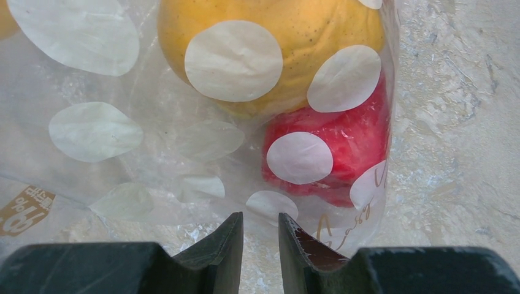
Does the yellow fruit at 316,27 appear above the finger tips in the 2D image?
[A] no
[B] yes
[B] yes

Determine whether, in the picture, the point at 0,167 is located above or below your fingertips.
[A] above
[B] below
[A] above

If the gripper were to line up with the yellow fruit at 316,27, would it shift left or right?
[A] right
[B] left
[A] right

